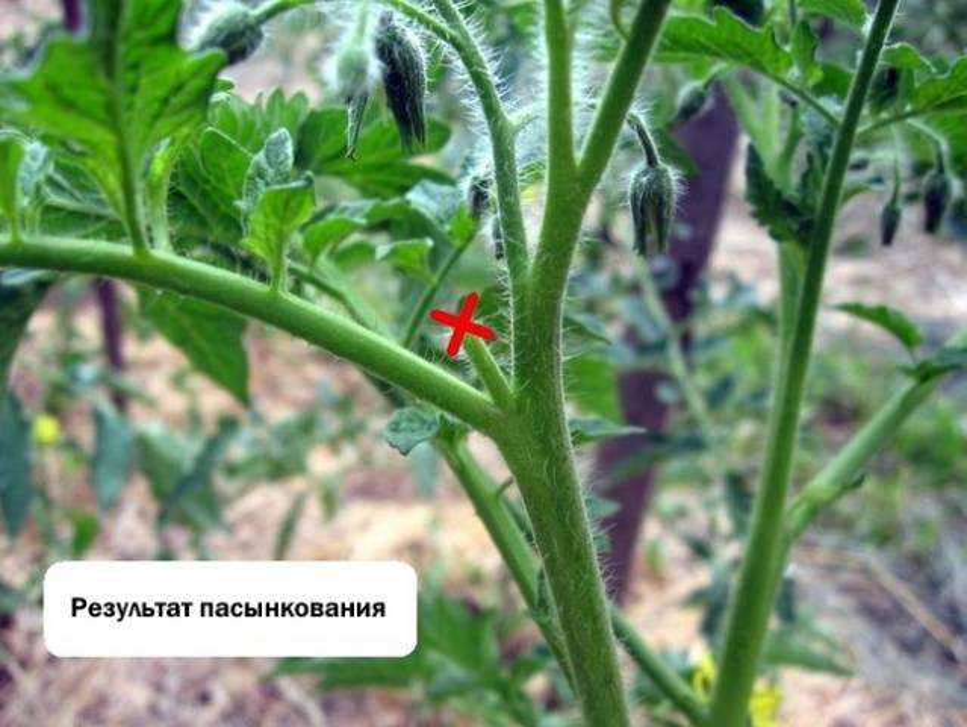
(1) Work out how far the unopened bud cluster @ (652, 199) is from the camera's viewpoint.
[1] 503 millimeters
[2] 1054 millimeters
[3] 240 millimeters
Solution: [3]
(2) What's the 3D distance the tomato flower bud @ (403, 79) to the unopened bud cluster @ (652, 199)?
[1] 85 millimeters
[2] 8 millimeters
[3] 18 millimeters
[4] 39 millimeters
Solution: [4]
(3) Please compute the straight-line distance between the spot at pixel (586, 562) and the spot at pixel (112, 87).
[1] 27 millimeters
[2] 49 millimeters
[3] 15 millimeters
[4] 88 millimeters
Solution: [4]
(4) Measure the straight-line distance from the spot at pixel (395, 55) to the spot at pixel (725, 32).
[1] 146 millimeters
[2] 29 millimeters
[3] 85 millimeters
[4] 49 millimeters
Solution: [4]
